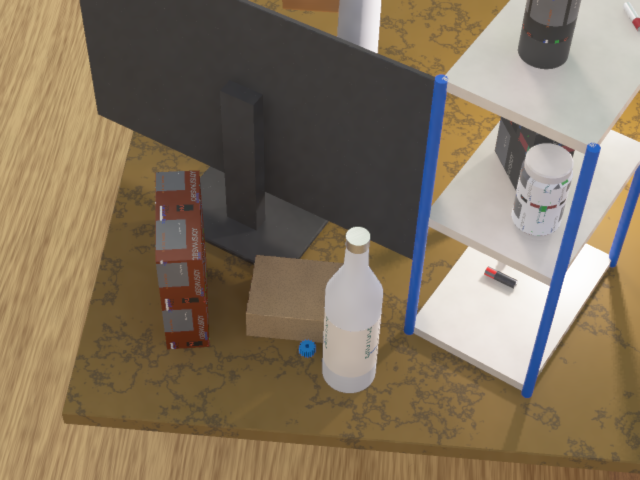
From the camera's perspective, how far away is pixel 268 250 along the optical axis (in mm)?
1923

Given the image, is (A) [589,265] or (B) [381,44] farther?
(B) [381,44]

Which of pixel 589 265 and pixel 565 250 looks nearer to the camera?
pixel 565 250

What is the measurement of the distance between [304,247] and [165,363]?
0.287 meters

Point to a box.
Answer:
(288,298)

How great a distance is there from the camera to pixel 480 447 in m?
1.724

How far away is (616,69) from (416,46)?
797 millimetres

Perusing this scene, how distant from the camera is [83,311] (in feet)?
9.852

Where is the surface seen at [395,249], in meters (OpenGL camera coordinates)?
(0.110, -0.014, -1.839)

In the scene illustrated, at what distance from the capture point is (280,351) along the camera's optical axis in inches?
71.58

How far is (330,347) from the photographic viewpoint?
1.712 m

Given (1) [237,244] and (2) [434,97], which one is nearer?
(2) [434,97]

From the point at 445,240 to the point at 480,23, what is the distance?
0.518m

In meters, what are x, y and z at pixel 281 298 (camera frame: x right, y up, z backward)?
(-0.055, -0.084, -1.810)

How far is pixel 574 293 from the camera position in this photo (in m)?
1.876

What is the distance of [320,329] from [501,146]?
36.8 cm

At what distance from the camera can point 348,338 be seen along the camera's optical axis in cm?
167.3

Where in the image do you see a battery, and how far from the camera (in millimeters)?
[500, 277], 1876 millimeters

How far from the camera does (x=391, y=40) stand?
2247mm
